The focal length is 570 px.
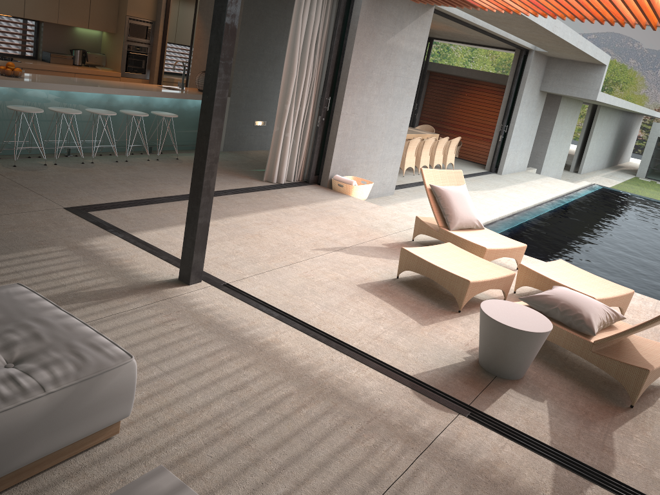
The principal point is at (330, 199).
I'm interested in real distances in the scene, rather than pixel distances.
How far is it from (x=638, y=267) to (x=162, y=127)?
24.1 ft

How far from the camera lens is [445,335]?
422 centimetres

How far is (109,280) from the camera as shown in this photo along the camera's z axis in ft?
13.2

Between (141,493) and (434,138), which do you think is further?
(434,138)

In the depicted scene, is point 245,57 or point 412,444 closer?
point 412,444

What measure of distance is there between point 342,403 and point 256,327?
89 cm

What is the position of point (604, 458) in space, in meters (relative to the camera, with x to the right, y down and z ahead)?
(1.49, 1.40, 3.09)

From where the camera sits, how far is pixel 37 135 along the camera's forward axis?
6.56 m

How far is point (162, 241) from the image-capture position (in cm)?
500

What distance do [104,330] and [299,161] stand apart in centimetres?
511

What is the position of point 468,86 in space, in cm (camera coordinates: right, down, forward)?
(488, -397, 2002)

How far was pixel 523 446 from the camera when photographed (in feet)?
9.91

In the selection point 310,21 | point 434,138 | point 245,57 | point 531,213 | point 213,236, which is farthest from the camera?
point 434,138

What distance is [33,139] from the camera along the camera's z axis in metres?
6.96

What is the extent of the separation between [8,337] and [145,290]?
5.16ft

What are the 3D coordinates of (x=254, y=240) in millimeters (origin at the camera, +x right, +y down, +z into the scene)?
(-724, 390, 5494)

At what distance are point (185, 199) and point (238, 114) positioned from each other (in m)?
3.42

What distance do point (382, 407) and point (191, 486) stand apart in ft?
3.86

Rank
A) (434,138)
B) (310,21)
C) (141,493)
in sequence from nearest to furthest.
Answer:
(141,493) < (310,21) < (434,138)

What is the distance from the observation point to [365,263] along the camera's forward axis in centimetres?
544

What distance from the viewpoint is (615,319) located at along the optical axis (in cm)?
422

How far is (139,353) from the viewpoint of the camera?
320 cm

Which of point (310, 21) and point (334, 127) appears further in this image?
point (334, 127)
